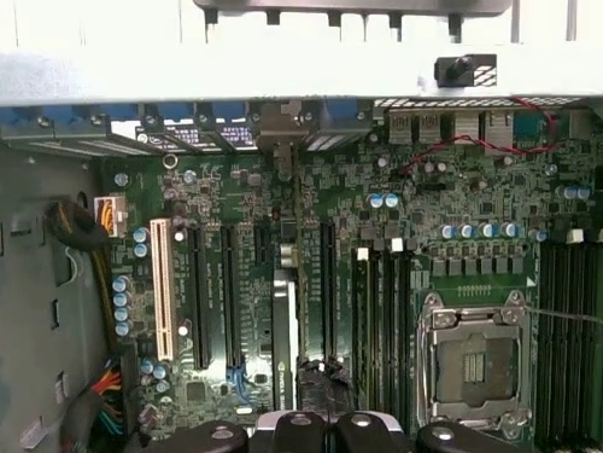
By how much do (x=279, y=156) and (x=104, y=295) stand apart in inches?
5.38

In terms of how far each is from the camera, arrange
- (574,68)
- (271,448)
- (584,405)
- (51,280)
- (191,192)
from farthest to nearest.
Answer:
(584,405)
(191,192)
(51,280)
(574,68)
(271,448)

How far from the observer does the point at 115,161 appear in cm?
28.8

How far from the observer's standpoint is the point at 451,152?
0.980ft

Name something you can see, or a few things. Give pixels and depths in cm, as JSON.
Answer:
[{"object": "processor socket", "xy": [473, 365], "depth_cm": 30.9}, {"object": "gpu", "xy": [286, 327], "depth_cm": 29.4}]

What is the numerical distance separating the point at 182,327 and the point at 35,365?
0.090 meters

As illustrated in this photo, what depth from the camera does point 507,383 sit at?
1.021 feet

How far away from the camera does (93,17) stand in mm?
299

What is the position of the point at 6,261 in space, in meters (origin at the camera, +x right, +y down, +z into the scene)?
(-0.123, 0.015, 0.196)

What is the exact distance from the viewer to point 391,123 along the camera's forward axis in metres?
0.280

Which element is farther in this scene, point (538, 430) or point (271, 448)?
point (538, 430)

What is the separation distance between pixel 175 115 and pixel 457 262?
0.670 feet

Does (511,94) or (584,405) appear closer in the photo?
(511,94)

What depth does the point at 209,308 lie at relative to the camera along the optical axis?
29.8cm

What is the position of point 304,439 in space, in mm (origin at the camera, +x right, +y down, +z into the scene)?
(1, 44, 97)

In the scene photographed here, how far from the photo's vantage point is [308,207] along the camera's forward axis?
0.977ft

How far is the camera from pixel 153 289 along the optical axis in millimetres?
296

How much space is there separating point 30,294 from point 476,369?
0.265 metres
